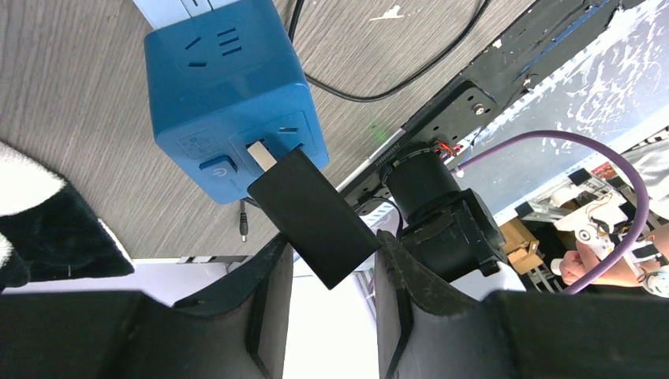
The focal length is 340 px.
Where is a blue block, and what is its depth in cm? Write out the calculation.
Location: (230, 100)
Opposite edges: (153, 130), (303, 77)
Size in pixels = √((303 - 153)² + (130 - 77)²) = 159 px
Real size ≈ 5.7 cm
Distance = focal length · real size / size in pixels = 340 · 5.7 / 159 = 12.2 cm
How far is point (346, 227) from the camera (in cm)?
12.4
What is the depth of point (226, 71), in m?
0.127
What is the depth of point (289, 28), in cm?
19.5
